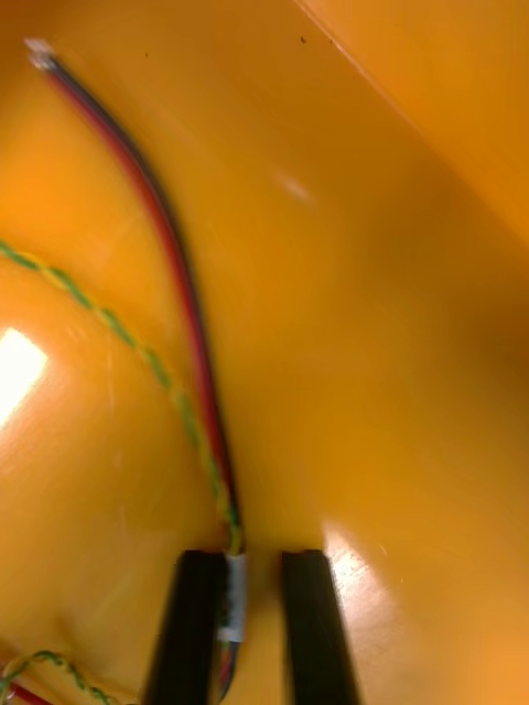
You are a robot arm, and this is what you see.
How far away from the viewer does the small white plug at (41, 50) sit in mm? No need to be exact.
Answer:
72 mm
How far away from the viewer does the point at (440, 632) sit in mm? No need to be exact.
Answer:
106 mm
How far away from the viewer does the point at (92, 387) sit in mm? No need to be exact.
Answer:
88 mm
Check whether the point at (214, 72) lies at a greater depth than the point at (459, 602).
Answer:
No
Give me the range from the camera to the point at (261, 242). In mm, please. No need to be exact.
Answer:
81 mm
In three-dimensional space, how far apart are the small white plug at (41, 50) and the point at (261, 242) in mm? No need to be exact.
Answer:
49 mm
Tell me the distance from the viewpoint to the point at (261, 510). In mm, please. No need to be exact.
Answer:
96 mm
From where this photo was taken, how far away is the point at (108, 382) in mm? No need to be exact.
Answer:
87 mm
